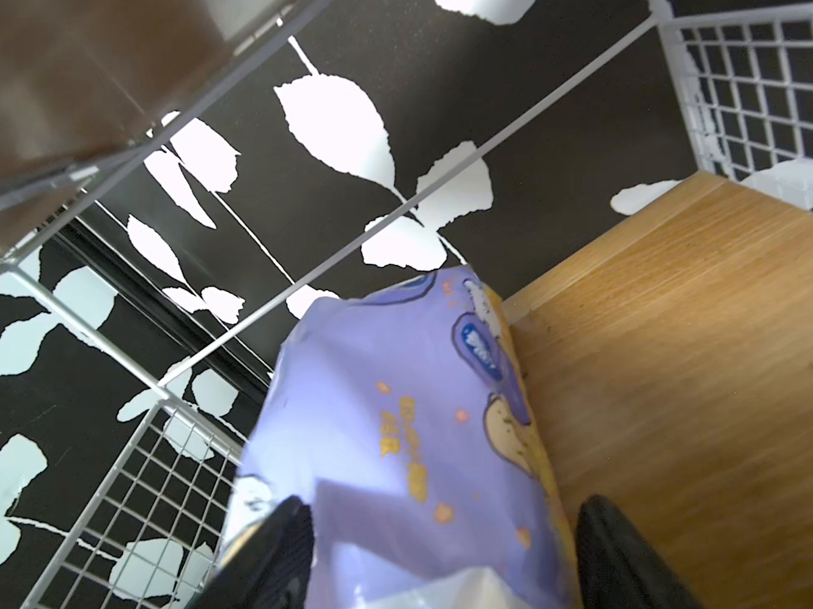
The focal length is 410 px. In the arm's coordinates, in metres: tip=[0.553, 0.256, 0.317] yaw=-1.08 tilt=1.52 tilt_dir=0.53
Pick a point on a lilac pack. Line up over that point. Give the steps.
Lilac pack: at (397, 432)
Going straight down, the gripper lands at: (448, 519)
Gap right in the image ~ -0.010 m
Gap up in the image ~ 0.021 m
Image right, in the arm's axes = (cos(yaw), sin(yaw)) = (cos(-1.08), sin(-1.08)) = (0.471, -0.882)
Image up, in the arm's axes = (-sin(yaw), cos(yaw)) = (0.882, 0.471)
Move = gap right * image right + gap up * image up = -0.010 * (0.471, -0.882) + 0.021 * (0.882, 0.471) = (0.014, 0.019) m
New position = tip + move = (0.553, 0.256) + (0.014, 0.019) = (0.567, 0.275) m
Distance to move = sqrt(0.014**2 + 0.019**2) = 0.024 m
Lined up already (within 0.02 m)? 0.024 >= 0.02, so no
